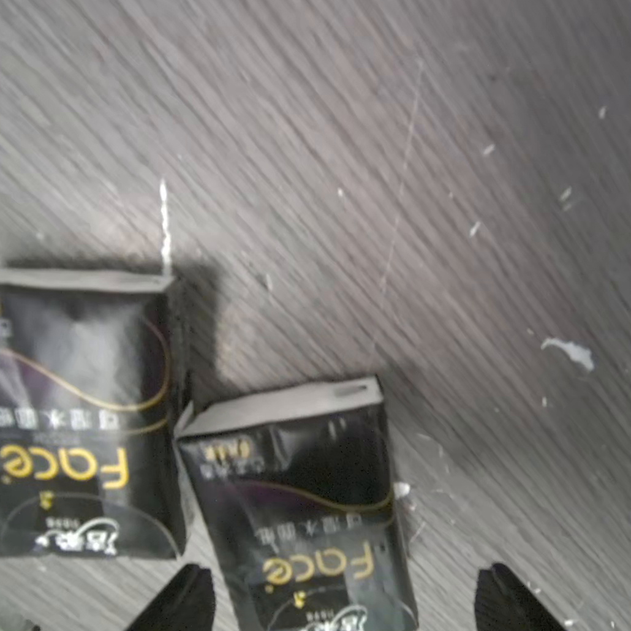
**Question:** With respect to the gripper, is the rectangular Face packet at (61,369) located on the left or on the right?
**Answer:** left

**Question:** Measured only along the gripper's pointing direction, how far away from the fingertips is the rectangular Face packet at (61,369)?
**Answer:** 0.009 meters

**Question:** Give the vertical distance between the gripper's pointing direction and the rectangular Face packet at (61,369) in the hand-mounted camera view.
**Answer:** up 0.047 meters

